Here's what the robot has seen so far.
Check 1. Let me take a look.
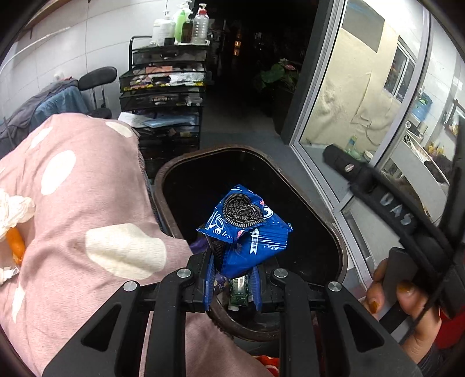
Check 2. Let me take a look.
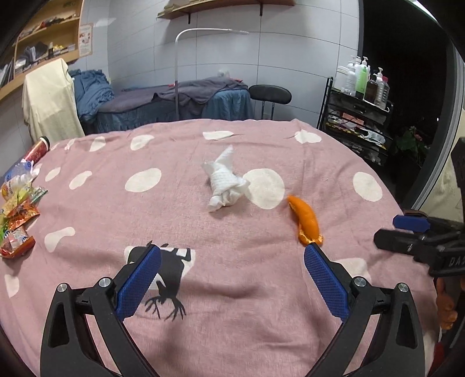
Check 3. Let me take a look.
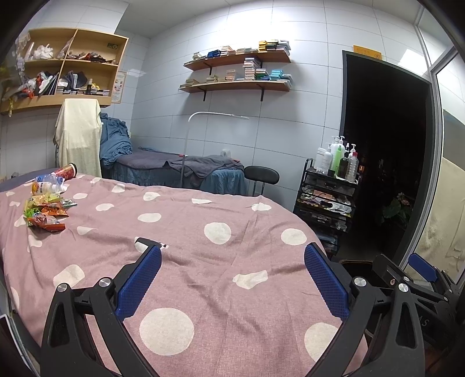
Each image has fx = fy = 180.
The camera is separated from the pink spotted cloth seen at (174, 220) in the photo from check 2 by 20.8 centimeters.
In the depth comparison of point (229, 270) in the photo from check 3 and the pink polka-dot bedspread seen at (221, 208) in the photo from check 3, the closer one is point (229, 270) in the photo from check 3.
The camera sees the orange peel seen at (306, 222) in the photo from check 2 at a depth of 22.9 centimeters.
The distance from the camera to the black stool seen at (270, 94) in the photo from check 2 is 114.2 centimeters.
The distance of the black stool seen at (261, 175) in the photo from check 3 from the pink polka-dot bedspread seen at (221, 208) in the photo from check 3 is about 105.3 centimeters.
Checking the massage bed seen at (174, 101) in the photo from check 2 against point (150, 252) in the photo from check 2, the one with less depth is point (150, 252) in the photo from check 2.
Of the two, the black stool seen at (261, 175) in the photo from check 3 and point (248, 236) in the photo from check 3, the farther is the black stool seen at (261, 175) in the photo from check 3.
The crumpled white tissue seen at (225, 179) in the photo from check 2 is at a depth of 22.0 centimeters.
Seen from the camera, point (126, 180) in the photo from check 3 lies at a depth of 150.0 centimeters.
